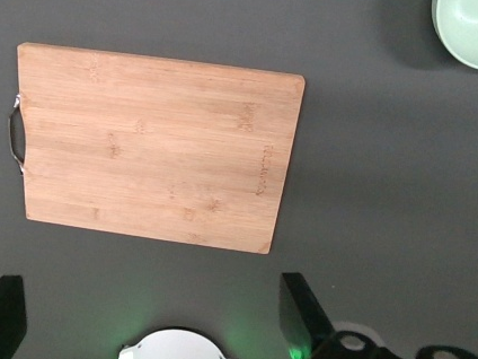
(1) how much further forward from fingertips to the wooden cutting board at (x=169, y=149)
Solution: 14.6 in
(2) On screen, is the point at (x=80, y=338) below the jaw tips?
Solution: yes
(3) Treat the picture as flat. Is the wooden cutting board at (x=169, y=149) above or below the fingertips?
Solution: above
